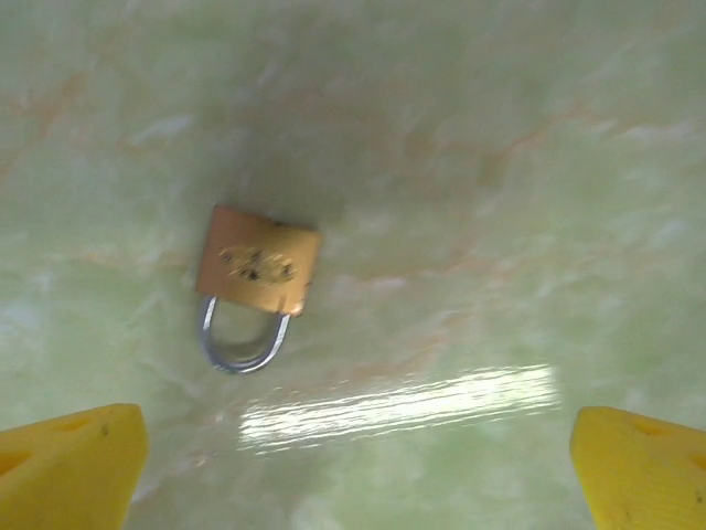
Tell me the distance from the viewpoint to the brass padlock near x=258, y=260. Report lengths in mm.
About 187 mm.

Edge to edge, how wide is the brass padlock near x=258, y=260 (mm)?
About 46 mm.

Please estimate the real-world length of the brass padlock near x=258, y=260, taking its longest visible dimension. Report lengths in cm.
About 7.3 cm.

